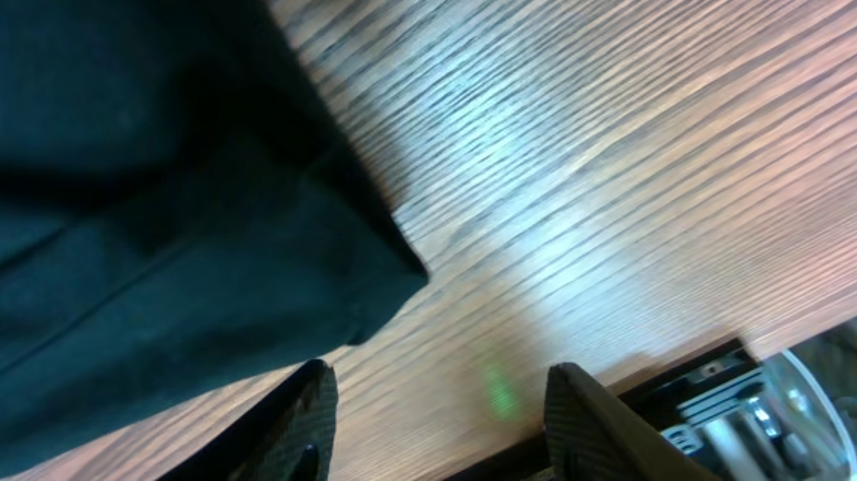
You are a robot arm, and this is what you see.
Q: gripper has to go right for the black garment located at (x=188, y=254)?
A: No
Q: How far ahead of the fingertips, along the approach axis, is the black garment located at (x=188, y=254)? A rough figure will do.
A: 2 inches
